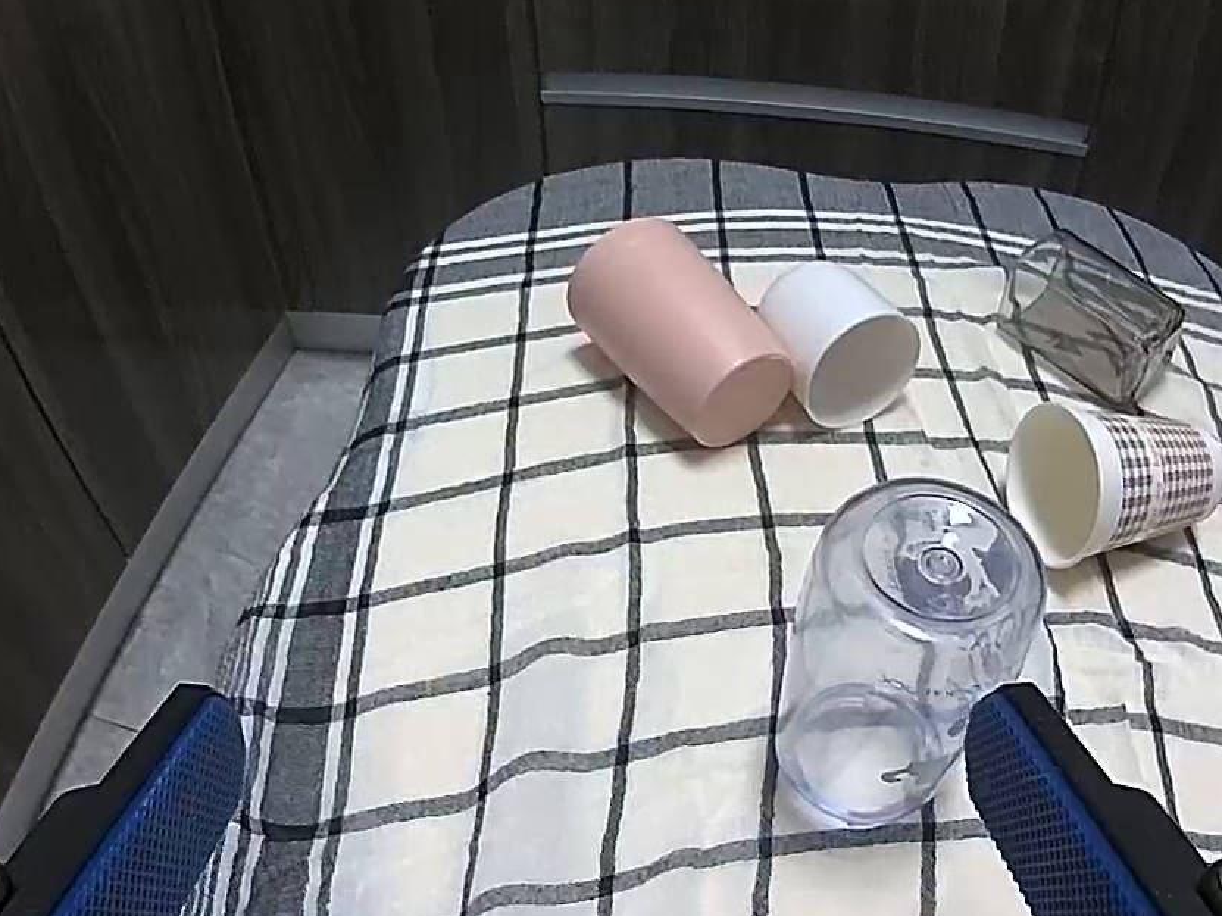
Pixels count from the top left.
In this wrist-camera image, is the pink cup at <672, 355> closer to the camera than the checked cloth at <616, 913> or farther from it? Farther.
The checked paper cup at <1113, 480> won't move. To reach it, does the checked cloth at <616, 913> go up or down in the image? Up.
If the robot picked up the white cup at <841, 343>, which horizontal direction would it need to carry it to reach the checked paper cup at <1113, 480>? Right.
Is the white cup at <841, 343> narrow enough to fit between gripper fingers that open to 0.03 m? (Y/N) N.
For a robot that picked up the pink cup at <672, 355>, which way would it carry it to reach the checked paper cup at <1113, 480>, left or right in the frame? Right.
